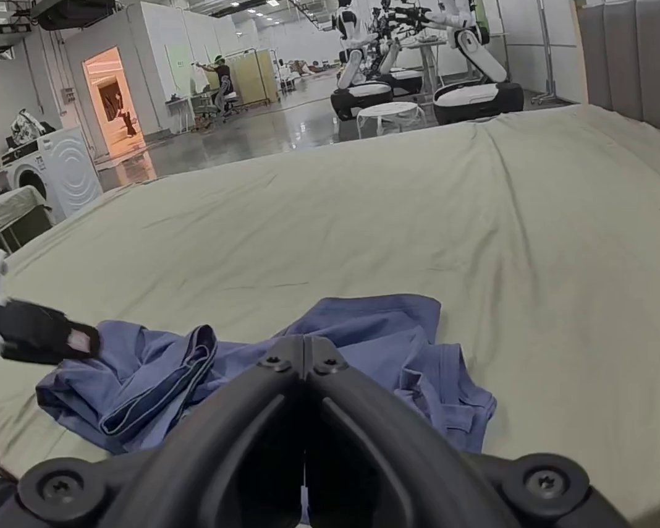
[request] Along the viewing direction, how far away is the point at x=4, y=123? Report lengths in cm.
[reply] ~456.4 centimeters
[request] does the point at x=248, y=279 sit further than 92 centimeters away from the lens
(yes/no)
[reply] no
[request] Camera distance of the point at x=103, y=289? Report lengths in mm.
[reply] ~559 millimeters
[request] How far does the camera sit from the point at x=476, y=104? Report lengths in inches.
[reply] ~88.1 inches
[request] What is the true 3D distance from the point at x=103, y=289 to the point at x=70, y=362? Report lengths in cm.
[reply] ~34.5 centimeters
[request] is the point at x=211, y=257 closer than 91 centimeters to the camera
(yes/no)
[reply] yes
